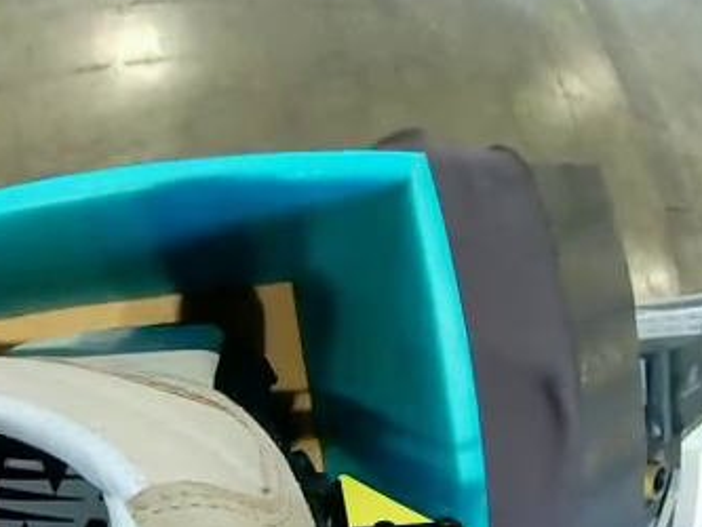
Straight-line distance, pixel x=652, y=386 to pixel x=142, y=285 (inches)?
About 40 inches, straight-line.
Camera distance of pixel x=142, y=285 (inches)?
Around 7 inches.
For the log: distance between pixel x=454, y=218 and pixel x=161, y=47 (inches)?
Looks like 44 inches.
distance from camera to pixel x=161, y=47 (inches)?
Approximately 41 inches.
